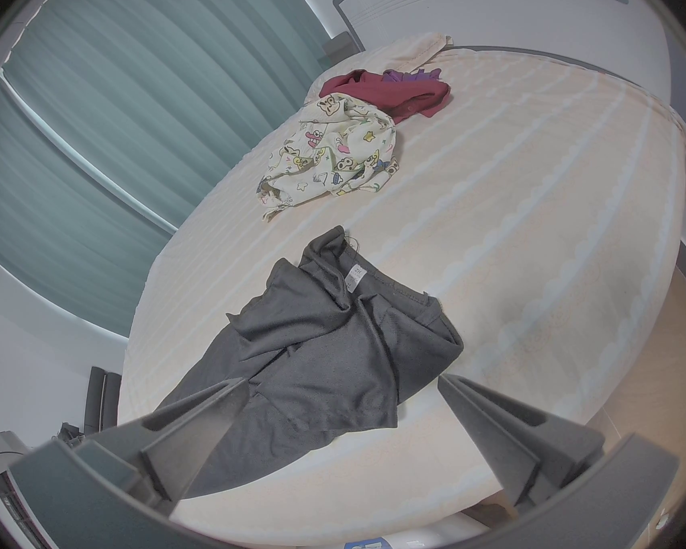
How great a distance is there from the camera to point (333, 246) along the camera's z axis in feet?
0.867

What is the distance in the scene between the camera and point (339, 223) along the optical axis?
1.011ft

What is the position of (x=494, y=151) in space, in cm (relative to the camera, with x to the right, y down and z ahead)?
(21.4, -17.2, 22.8)

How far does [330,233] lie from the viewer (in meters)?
0.269

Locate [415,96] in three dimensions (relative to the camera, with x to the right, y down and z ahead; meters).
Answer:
(0.149, -0.360, 0.332)

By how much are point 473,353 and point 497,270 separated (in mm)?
80

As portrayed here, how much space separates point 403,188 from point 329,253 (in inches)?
5.58

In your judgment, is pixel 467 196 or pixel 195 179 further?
pixel 195 179

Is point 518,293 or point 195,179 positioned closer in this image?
point 518,293

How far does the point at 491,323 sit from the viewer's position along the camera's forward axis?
15.2 cm

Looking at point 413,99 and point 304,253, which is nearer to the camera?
point 304,253

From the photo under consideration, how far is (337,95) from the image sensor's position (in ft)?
1.044

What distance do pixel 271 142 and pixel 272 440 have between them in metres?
1.077

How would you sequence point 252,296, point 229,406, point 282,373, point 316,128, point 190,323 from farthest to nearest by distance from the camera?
point 190,323, point 316,128, point 252,296, point 282,373, point 229,406

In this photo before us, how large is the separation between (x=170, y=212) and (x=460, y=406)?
6.082 ft

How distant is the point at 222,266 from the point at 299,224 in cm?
24.1

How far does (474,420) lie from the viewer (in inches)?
2.41

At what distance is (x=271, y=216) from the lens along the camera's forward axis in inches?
16.80

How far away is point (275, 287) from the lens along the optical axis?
264mm

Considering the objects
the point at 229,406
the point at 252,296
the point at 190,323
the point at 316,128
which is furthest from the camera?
the point at 190,323

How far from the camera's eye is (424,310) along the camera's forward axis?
0.608ft

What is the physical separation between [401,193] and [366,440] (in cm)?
29.4

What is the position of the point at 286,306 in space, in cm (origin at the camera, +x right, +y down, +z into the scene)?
(-6.6, 3.7, 23.7)
